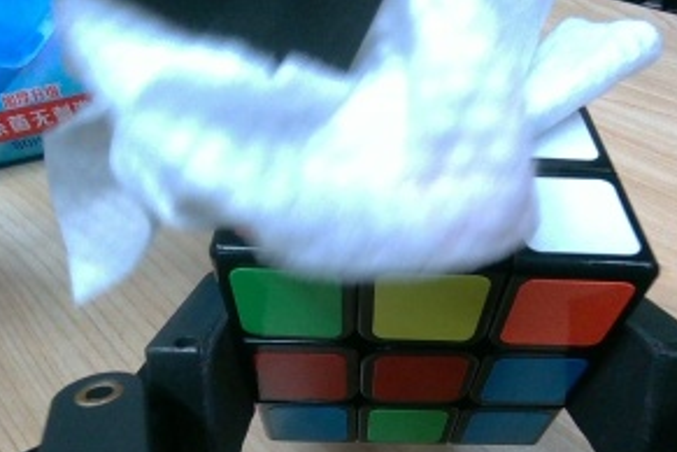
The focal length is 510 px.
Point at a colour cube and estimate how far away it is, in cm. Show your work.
Position in the image: (440, 359)
Opposite edges: (256, 375), (648, 247)
Apparent span = √((648 − 256)² + (375 − 247)²) = 412 px
Real span ≈ 6.1 cm
Depth = focal length × real span ÷ apparent span = 510 × 6.1 ÷ 412 = 7.6 cm
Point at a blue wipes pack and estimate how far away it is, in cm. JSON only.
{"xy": [1, 94], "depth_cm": 22.6}
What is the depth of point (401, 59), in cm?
6.9
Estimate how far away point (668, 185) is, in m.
0.23
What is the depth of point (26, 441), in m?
0.15
